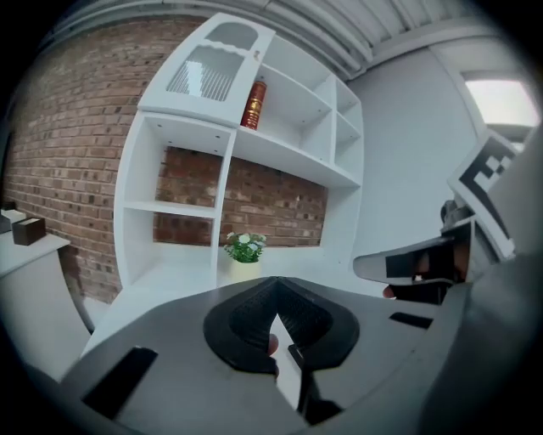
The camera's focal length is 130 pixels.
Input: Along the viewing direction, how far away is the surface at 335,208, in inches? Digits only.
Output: 31
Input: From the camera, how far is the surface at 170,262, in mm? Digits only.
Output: 423
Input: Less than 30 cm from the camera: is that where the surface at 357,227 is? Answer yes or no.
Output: No.
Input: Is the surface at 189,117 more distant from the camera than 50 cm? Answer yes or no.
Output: No.
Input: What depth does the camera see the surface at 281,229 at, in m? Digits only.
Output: 0.78
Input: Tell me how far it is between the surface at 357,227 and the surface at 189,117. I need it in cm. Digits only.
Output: 86
